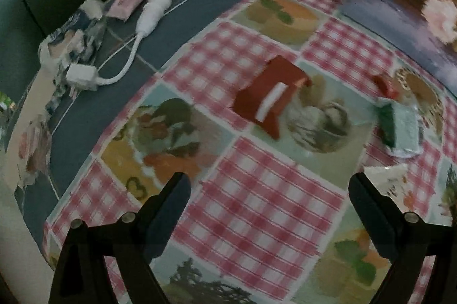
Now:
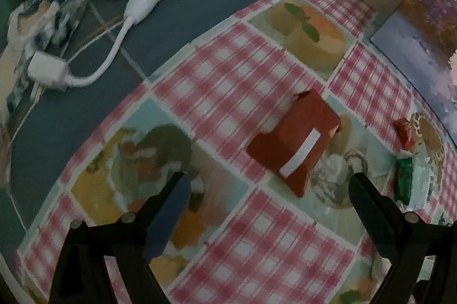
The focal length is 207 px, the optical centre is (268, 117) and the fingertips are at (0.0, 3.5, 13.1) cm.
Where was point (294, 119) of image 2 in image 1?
[263, 78]
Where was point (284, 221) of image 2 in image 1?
[266, 162]
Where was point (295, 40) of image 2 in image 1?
[270, 25]
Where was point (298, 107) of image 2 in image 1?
[267, 70]
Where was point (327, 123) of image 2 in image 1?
[292, 77]
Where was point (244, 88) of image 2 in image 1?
[229, 65]
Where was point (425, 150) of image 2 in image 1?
[416, 102]
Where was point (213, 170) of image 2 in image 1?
[206, 125]
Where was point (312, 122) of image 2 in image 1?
[278, 78]
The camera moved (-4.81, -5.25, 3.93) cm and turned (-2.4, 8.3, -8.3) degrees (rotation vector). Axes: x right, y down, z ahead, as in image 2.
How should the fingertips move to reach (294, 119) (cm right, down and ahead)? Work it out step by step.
Same point in image 1: (263, 78)
Lens distortion: small
Corrected for the turn = (263, 78) rotated by (2.4, -8.3, 8.3) degrees = (239, 66)
Parallax in x = 239 - 294 = -55 px
Pixels from centre = 239 - 268 = -29 px
Depth = (focal length * move right - pixels from centre * move ahead) / parallax = (207 * (-4.81) - (-29) * 3.93) / (-55) = (-995.67 - (-113.97)) / (-55) = -881.7 / (-55) = 16.0 cm
Right of the camera = (x - centre x) * depth / focal length = (294 - 268) * 16.0 / 207 = 2.0 cm
Down from the camera = (y - centre y) * depth / focal length = (119 - 117) * 16.0 / 207 = 0.2 cm
From the fingertips = (right, down, depth) - fingertips = (2.0, 0.2, 16.0) - (0.0, 3.5, 13.1) = (2.0, -3.3, 2.9) cm
Between the fingers? no
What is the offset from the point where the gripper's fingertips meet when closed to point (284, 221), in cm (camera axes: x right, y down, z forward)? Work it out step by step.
Same point in image 1: (266, 162)
Lens distortion: too large to triangulate
Depth: about 15.3 cm
Right of the camera: about 1.3 cm
Down from the camera: about 8.5 cm
From the fingertips = (right, down, depth) - fingertips = (1.3, 8.5, 15.3) - (0.0, 3.5, 13.1) = (1.3, 5.0, 2.2) cm
Between the fingers? no
